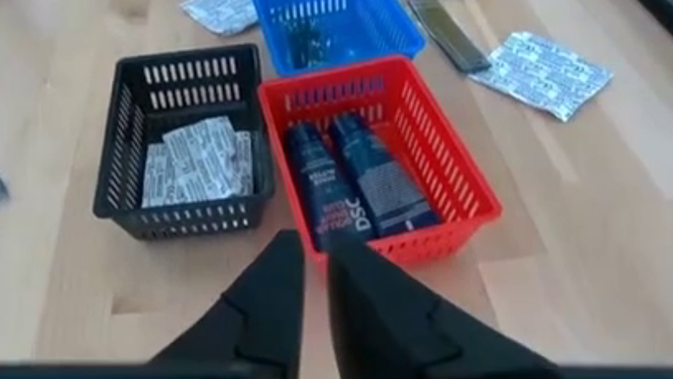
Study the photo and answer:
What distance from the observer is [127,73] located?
0.405 m

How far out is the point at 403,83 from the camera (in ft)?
1.316

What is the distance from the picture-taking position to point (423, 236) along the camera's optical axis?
12.25 inches

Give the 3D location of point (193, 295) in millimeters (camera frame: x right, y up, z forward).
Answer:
(-92, -68, 338)

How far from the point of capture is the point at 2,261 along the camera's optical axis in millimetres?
349

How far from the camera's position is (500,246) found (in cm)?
36.7

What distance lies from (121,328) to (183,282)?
0.156ft

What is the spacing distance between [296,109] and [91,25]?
276 mm

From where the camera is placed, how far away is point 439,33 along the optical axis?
0.504m

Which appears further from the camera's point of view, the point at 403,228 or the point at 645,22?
the point at 645,22

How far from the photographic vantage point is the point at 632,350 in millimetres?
327

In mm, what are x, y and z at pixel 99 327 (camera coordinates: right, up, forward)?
(-148, -86, 322)

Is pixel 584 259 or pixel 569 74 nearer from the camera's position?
pixel 584 259

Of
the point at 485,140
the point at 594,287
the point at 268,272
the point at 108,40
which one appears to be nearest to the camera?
the point at 268,272

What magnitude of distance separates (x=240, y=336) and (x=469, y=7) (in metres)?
0.529

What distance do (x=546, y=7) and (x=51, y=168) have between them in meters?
0.474

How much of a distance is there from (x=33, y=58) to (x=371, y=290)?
52.7 cm

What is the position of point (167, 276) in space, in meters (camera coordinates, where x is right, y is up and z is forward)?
(-0.113, -0.057, 0.347)

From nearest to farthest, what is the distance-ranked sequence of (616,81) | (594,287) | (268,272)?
(268,272) → (594,287) → (616,81)

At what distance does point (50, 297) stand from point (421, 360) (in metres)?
0.339

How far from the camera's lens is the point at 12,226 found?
0.366m

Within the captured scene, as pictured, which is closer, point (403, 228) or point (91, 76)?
point (403, 228)

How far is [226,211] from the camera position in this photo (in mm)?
334
